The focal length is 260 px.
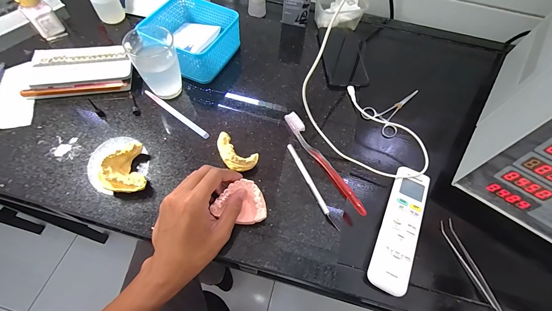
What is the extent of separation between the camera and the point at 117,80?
1.365 ft

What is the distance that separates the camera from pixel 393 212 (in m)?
0.357

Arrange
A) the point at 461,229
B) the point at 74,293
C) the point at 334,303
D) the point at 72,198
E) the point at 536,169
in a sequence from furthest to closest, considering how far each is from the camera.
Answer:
1. the point at 74,293
2. the point at 334,303
3. the point at 461,229
4. the point at 72,198
5. the point at 536,169

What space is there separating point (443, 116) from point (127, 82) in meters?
0.581

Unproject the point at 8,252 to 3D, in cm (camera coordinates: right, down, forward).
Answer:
(-124.2, 45.0, 119.7)

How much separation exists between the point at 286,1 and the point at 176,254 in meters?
0.507

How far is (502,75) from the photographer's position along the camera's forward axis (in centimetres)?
48.9

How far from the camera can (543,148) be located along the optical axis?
0.289 m

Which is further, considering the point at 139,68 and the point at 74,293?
the point at 74,293

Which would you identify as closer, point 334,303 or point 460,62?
point 460,62

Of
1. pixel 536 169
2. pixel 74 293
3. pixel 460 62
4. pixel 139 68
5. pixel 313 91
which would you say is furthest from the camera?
pixel 74 293

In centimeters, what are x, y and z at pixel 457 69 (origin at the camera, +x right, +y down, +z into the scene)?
(38.4, -18.2, 54.6)

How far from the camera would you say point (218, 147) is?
14.55 inches

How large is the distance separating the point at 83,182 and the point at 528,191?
0.578 meters

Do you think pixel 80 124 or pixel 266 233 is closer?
pixel 266 233

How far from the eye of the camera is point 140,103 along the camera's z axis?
1.375ft

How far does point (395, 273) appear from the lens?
1.032 ft

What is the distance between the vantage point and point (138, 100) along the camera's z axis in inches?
16.69

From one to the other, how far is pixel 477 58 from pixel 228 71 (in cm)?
54.7

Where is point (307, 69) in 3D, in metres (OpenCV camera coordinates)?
(0.059, -0.163, 0.485)

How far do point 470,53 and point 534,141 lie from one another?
0.387 metres

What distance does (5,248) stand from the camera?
117.9 centimetres

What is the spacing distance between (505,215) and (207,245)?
402mm
